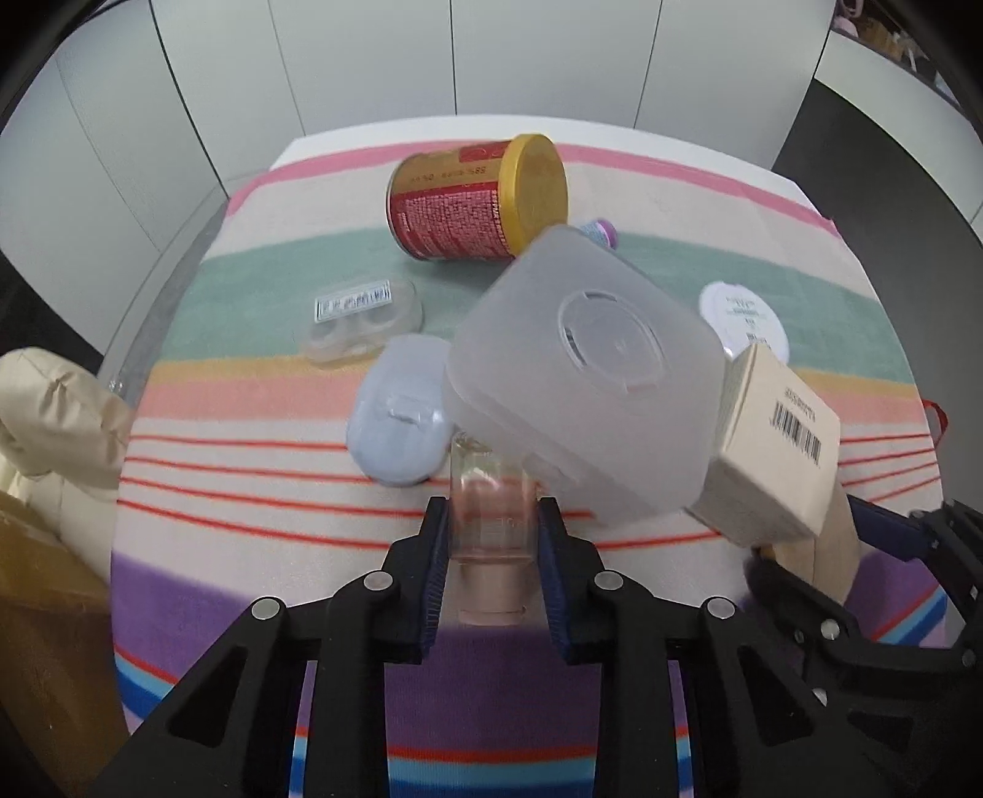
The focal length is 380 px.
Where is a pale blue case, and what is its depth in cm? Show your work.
Pixel: (403, 418)
Edge pixels: (383, 484), (428, 333)
Size in the image = sqrt((428 - 383)^2 + (484 - 333)^2) = 158 px
True size ≈ 5.9 cm
Distance = focal length * true size / size in the image = 380 * 5.9 / 158 = 14.2 cm
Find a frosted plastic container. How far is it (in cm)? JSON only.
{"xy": [584, 381], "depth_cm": 9.7}
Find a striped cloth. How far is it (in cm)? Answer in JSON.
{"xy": [258, 491], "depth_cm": 12.9}
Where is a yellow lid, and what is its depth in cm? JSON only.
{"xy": [540, 189], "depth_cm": 12.6}
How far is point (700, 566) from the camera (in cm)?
11.9
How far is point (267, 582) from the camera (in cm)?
11.6
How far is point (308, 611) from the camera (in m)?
0.07
